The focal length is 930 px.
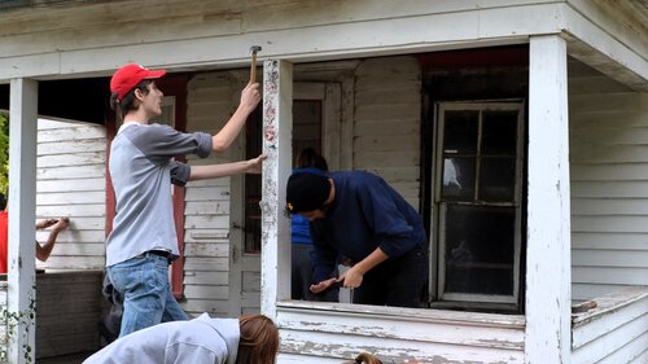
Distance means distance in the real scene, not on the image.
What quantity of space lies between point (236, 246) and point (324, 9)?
361 centimetres

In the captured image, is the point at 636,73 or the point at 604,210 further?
the point at 604,210

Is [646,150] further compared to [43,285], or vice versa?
[43,285]

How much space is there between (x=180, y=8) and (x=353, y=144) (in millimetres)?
2548

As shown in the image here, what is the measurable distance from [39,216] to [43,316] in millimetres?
1513

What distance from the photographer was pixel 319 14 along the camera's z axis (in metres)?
5.44

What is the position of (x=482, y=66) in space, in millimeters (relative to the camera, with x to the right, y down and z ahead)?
(1294, -941, 7647)

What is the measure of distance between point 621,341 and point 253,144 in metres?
4.03

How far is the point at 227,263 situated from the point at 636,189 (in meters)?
3.64

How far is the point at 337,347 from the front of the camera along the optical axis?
5295mm

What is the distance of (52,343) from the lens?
8690 millimetres

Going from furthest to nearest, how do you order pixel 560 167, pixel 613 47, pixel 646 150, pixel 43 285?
pixel 43 285
pixel 646 150
pixel 613 47
pixel 560 167

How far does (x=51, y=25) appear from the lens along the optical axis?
646 cm

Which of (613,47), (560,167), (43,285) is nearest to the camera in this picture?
(560,167)

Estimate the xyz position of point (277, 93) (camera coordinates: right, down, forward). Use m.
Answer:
(-0.28, -0.53, 5.56)

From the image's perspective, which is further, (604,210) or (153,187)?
(604,210)

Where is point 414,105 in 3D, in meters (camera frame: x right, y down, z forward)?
(0.76, -0.64, 7.89)

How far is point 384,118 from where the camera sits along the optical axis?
26.2ft

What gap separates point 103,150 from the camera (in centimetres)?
945

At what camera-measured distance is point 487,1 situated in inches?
194

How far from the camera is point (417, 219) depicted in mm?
5591

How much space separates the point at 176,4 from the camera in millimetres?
5937

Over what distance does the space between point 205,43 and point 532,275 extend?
8.33ft
